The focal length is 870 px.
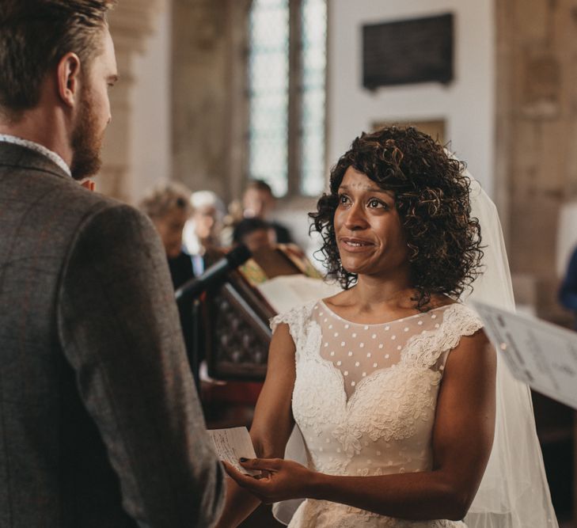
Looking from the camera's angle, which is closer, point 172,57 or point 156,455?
point 156,455

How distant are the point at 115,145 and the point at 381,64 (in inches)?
176

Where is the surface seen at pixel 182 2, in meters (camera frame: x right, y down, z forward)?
(-1.33, -3.28, 10.91)

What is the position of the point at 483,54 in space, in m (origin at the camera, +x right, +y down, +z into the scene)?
(2.04, -2.19, 9.09)

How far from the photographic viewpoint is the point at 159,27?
682 cm

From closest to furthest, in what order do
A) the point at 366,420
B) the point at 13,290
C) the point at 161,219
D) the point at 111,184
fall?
the point at 13,290, the point at 366,420, the point at 161,219, the point at 111,184

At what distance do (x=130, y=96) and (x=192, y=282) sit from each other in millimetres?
3744

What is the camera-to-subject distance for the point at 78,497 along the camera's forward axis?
1.18m

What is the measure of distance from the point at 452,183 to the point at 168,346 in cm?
98

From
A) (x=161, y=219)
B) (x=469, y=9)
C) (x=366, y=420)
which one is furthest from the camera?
(x=469, y=9)

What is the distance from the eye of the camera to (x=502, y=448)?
2.08m

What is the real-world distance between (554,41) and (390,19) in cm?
188

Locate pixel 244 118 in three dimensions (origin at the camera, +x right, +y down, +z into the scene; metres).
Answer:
(-0.58, -1.89, 11.30)

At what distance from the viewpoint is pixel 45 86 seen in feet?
3.90

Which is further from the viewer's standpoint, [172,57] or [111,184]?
[172,57]

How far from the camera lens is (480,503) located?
209 cm

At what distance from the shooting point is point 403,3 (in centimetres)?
951

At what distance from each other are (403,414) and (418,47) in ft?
26.7

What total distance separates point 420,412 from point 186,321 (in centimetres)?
156

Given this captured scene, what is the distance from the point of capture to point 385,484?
170cm

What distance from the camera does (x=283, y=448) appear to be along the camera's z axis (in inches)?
75.5

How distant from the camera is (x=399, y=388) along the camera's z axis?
5.97ft

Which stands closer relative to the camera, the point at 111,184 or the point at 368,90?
the point at 111,184
